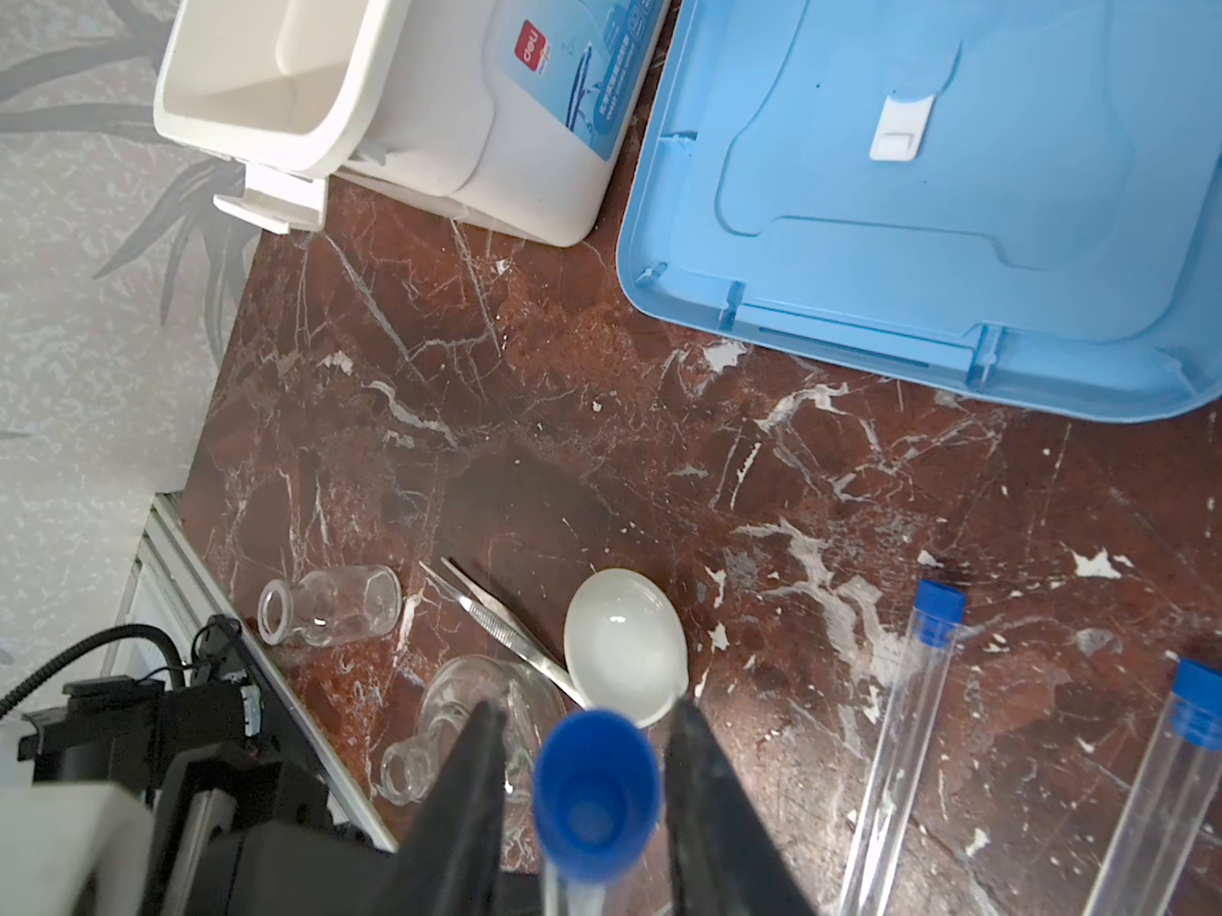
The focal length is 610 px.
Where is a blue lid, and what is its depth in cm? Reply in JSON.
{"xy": [595, 771], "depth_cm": 7.5}
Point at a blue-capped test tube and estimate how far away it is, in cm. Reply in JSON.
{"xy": [1207, 707], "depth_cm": 17.7}
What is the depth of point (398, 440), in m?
0.447
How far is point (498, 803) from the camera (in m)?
0.082
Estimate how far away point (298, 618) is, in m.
0.366
